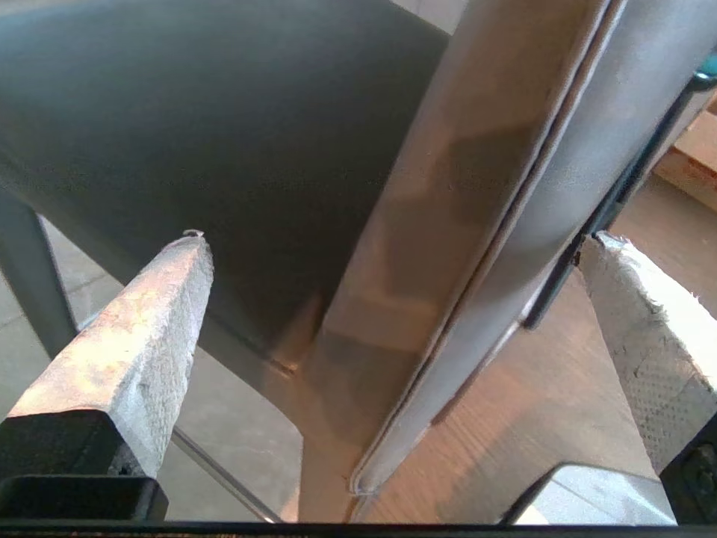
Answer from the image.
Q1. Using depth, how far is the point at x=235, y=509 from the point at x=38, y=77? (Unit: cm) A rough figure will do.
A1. ~60 cm

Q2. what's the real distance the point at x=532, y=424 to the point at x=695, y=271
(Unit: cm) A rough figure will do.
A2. Roughly 79 cm.

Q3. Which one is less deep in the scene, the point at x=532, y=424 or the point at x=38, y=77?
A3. That's the point at x=38, y=77.

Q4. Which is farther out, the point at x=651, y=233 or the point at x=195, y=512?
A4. The point at x=651, y=233 is the farther one.

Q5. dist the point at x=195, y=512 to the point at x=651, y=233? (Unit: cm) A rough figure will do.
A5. Around 134 cm, point to point.

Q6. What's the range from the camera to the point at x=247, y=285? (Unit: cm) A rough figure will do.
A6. Estimated at 26 cm.

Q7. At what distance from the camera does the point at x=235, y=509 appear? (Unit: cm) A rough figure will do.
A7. I'd estimate 69 cm.

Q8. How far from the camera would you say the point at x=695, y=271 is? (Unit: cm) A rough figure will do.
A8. The camera is 133 cm from the point at x=695, y=271.

